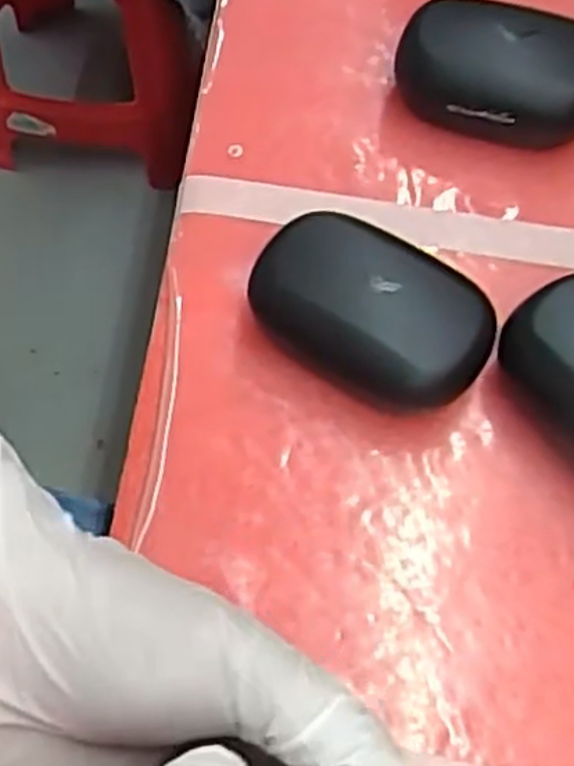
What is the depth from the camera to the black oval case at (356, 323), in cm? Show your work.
Edges: (259, 254), (484, 367)
Physical size parallel to the image plane ≈ 9.0 cm
Size in the image = √((484 − 259)² + (367 − 254)²) = 252 px
Focal length ≈ 910 px
Distance from the camera = focal length × physical size ÷ size in the image = 910 × 9.0 ÷ 252 = 32.5 cm
